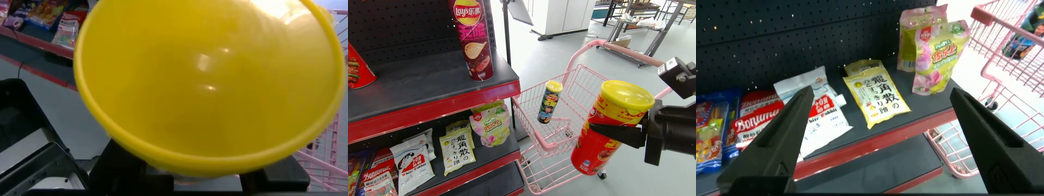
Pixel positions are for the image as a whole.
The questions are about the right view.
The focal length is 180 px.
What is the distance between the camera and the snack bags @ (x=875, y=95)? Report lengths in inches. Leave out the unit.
19.9
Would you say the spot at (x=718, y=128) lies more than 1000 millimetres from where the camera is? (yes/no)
no
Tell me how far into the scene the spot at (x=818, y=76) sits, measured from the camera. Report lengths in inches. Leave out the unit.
20.3
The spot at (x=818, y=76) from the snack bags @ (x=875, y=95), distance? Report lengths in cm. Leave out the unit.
17.5
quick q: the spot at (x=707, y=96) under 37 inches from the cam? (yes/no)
yes
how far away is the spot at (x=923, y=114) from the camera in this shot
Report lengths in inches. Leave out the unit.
19.8
